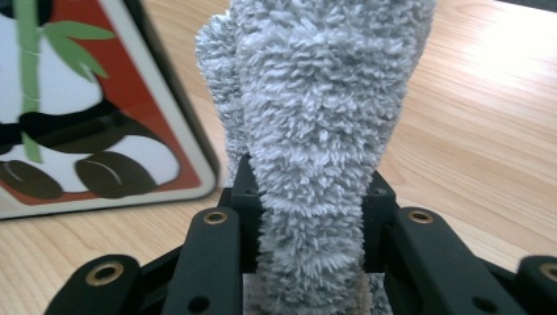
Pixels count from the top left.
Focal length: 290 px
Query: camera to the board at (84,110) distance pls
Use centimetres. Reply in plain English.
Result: Seen from the camera, the board at (84,110) lies at a depth of 15.3 cm.
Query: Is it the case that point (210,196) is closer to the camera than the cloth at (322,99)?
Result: No
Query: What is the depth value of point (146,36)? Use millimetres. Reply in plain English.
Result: Point (146,36) lies at roughly 128 mm from the camera.
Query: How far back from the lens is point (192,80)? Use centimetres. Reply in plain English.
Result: In camera coordinates, point (192,80) has a depth of 26.1 cm.
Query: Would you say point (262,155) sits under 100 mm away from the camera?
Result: Yes
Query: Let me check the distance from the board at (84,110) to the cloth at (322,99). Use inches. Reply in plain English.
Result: The estimated distance from the cloth at (322,99) to the board at (84,110) is 5.7 in.
